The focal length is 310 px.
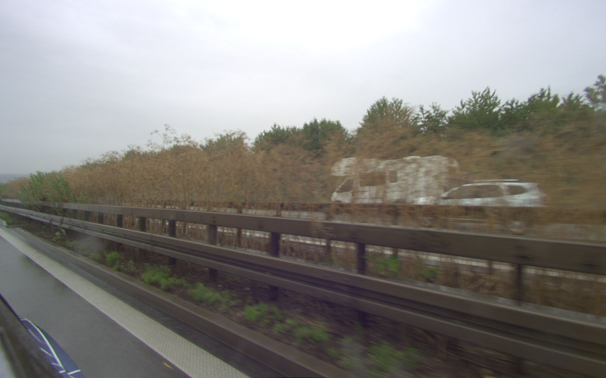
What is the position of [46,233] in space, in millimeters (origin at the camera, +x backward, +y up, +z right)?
(-10733, -1511, -8582)

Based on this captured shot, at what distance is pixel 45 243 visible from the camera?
859 centimetres

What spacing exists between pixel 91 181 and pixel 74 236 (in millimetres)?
1903

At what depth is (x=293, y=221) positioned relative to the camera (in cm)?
613

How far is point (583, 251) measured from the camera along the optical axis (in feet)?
6.51

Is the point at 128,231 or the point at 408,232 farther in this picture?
the point at 128,231

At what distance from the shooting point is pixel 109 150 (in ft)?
31.2

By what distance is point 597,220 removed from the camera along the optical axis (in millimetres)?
2253

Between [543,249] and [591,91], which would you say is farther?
[591,91]

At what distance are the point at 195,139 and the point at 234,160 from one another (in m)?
1.47

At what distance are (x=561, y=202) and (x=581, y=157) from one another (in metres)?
0.36

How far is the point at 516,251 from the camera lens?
7.17ft

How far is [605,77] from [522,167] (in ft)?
3.26

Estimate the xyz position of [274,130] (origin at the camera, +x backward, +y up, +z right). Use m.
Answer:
(-45.08, 7.95, -3.42)

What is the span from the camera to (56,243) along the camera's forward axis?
8877mm

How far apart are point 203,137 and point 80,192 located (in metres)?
8.46

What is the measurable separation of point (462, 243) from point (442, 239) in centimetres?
14

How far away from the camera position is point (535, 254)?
2.09 meters

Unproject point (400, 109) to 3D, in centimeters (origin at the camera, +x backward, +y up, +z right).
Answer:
(-323, 78, 105)

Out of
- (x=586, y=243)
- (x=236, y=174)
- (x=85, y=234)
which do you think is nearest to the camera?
(x=586, y=243)

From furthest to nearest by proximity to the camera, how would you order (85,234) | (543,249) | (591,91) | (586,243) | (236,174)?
(85,234), (236,174), (591,91), (543,249), (586,243)

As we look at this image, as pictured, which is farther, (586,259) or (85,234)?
(85,234)

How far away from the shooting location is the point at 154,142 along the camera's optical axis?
330 inches
